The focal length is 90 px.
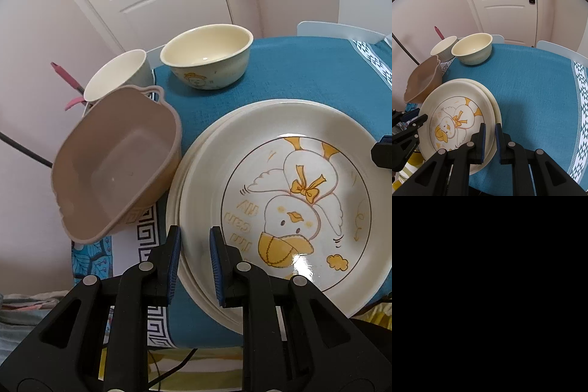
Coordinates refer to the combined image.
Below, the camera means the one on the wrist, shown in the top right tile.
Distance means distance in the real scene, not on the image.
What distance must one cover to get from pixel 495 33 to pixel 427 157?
153.5cm

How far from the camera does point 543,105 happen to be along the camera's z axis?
0.170 m

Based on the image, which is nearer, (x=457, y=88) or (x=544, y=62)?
(x=457, y=88)

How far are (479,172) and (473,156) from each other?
0.396 feet

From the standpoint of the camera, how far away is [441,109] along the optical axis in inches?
7.09

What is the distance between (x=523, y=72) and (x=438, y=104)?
21.1cm

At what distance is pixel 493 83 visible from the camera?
0.709 ft

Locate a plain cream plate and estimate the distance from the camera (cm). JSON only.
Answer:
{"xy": [496, 108], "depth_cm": 13.4}

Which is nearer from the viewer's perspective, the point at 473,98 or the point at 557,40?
the point at 473,98

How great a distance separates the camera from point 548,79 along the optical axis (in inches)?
7.49

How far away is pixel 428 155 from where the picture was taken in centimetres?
12.6

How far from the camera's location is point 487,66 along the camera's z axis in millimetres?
246

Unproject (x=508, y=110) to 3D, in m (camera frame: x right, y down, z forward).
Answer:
(0.037, 0.025, 0.181)

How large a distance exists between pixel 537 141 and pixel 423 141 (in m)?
0.231

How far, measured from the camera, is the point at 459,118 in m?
0.169

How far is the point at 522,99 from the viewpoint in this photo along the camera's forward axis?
18.5 centimetres

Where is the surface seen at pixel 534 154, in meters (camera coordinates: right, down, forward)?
(0.038, 0.047, 0.061)
